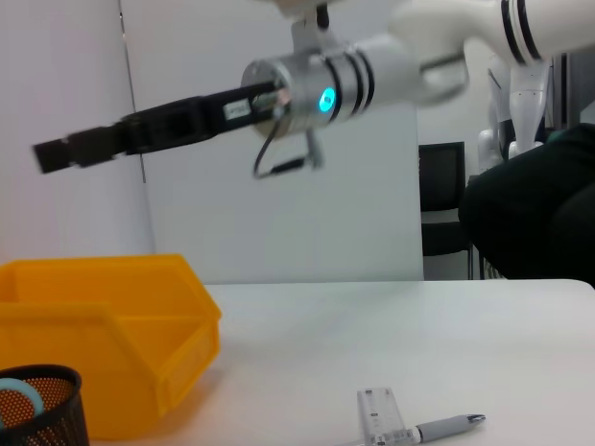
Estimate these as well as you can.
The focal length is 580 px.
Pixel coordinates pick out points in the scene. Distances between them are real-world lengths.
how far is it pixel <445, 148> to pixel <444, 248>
roughly 17.2 in
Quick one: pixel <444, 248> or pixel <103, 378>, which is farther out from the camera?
pixel <444, 248>
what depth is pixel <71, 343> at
17.3 in from the camera.
